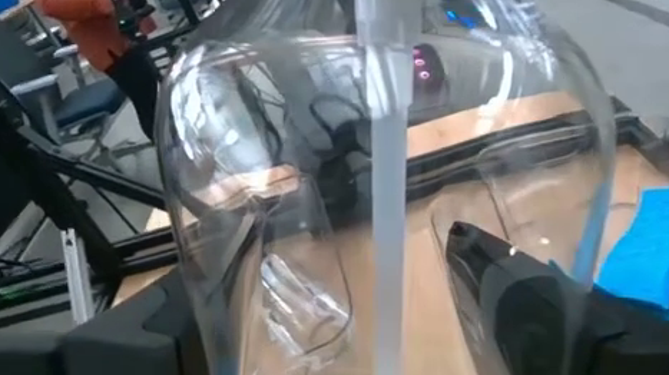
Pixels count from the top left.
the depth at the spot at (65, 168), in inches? 23.2
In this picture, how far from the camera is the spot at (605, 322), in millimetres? 66
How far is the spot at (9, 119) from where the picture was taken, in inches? 21.4
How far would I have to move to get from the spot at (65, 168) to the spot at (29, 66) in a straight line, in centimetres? 297.9
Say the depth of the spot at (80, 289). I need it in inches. 25.1
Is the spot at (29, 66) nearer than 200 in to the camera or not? Yes
